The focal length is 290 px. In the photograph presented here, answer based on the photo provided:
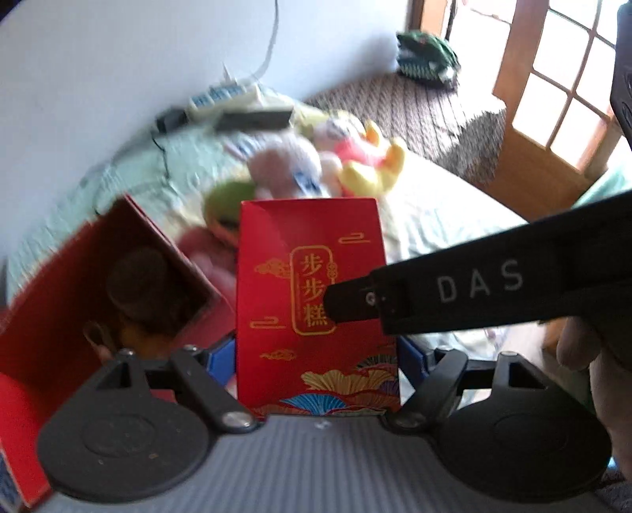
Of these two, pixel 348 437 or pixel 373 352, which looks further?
pixel 373 352

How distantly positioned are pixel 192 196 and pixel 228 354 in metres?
0.38

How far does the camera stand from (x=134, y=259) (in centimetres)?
30.2

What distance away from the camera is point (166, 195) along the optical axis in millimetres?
431

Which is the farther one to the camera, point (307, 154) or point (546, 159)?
point (546, 159)

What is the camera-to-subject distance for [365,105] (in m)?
0.85

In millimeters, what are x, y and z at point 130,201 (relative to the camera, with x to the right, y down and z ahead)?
(-195, -60, 243)

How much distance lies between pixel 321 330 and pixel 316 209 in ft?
0.20

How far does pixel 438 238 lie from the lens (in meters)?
0.38

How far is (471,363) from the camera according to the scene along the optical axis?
9.0 centimetres

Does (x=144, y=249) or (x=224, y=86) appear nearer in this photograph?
(x=144, y=249)

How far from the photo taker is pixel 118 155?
1.692ft

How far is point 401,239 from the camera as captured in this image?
377 millimetres

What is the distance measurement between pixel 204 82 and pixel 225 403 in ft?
2.51

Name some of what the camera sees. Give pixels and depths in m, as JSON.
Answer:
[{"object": "small red box", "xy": [312, 300], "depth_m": 0.133}, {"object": "larger open red box", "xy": [99, 284], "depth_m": 0.276}, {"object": "wall", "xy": [197, 56], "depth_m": 0.527}, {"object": "pale green bedspread", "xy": [454, 221], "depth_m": 0.397}]

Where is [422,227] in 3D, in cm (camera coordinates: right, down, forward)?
(13.5, -4.7, 39.0)

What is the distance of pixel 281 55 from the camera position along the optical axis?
2.291 feet

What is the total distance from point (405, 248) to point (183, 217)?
1.057 feet
